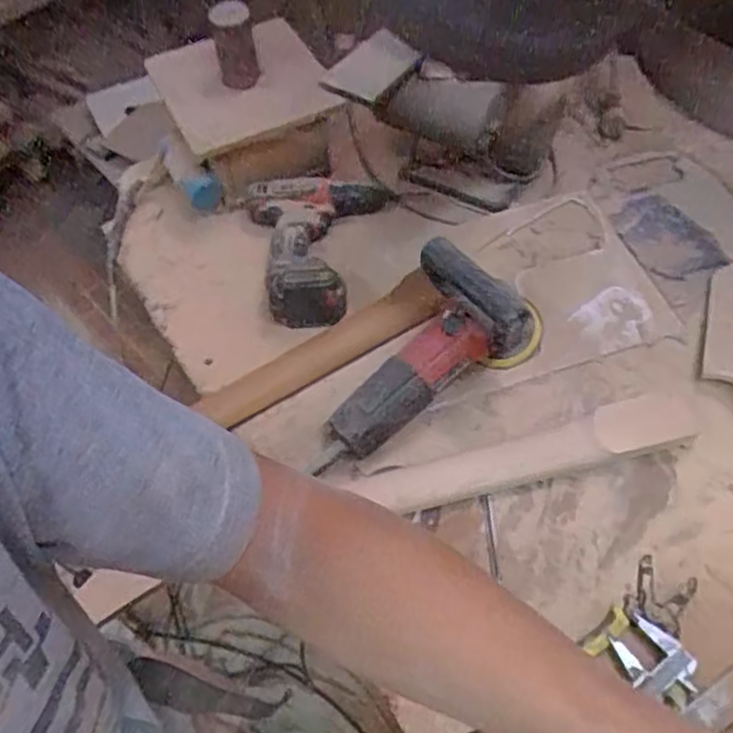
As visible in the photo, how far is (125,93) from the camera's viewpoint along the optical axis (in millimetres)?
1532

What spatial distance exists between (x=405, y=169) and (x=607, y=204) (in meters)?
0.269

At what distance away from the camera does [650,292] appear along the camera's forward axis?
0.833 meters

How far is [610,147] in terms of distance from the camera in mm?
981

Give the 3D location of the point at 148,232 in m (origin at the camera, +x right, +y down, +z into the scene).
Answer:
(-0.286, -0.176, 0.905)

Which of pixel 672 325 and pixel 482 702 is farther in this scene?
pixel 672 325

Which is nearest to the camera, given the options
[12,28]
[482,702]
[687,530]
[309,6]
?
[482,702]

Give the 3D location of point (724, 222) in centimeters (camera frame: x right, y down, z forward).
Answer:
(45.4, -18.2, 87.7)

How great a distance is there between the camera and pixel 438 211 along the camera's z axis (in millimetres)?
907

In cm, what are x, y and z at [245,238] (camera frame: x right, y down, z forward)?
(-15.7, -16.6, 89.6)

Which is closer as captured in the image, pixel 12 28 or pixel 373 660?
pixel 373 660

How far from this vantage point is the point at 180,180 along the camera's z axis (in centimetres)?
88.6

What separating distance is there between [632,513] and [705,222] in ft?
1.352

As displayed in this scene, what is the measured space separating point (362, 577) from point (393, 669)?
0.156 feet

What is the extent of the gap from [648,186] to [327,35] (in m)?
0.467

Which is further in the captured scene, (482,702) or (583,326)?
(583,326)

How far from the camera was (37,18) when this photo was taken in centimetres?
160.5

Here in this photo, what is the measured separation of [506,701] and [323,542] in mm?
110

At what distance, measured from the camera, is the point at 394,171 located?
3.028 ft

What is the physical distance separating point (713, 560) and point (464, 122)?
0.496 meters

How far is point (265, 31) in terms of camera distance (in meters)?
0.862

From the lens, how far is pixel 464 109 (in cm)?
68.2

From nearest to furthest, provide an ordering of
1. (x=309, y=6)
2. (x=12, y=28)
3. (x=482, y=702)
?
(x=482, y=702)
(x=309, y=6)
(x=12, y=28)
